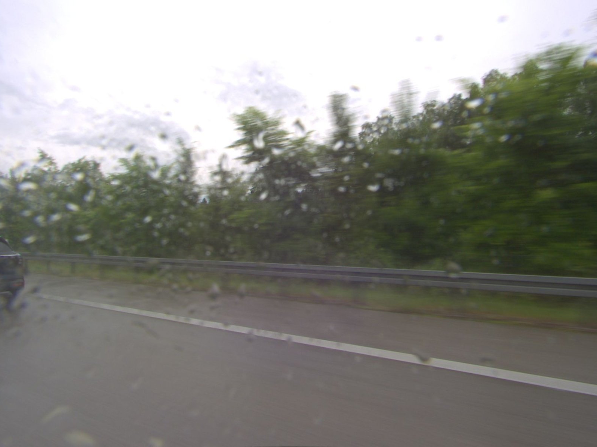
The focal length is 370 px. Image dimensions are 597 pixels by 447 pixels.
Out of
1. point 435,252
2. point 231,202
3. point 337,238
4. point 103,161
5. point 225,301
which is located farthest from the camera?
point 103,161

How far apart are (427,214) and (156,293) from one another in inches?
293

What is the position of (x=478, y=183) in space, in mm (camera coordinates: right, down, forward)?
(4828, -1028, 10007)

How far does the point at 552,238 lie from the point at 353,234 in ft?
17.4

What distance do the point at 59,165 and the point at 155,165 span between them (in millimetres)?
8471

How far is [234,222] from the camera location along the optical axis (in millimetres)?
12703

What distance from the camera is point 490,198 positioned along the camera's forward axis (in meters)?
9.58

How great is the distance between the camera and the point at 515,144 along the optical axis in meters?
8.85

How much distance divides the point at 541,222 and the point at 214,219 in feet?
33.5

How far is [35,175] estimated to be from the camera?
20.3m

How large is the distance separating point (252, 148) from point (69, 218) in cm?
1308

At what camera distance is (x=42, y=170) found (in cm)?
2014

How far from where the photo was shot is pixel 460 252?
9.91 metres

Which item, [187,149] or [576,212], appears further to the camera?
[187,149]

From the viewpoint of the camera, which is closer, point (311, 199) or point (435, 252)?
point (435, 252)

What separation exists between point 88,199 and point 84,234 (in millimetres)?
1901

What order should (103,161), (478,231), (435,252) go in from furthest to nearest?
(103,161), (435,252), (478,231)

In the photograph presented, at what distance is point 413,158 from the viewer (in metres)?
10.4

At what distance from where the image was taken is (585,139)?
8.48 m

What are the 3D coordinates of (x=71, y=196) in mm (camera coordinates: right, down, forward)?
(-13650, -1558, 21684)

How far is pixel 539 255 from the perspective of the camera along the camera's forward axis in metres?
8.90

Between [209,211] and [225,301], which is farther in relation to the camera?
[209,211]

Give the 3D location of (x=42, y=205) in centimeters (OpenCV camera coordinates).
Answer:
(-1387, -96, 1948)
